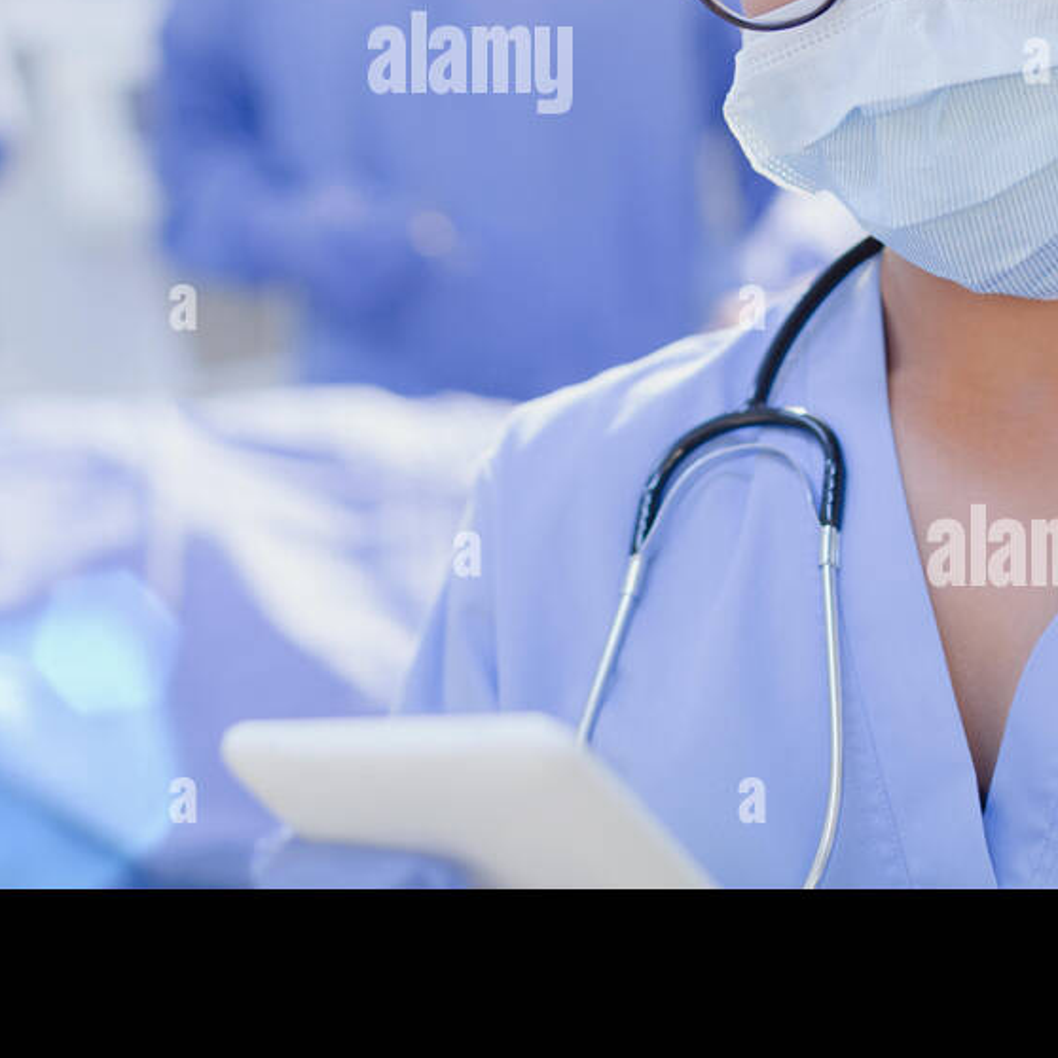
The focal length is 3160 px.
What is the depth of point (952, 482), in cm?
104.9
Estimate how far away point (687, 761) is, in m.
1.020
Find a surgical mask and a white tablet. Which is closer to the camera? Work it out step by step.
Surgical mask: at (988, 112), depth ≈ 99.9 cm
White tablet: at (463, 797), depth ≈ 88.6 cm
Compare the depths: 88.6 < 99.9
Closer: white tablet
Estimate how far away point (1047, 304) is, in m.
1.040
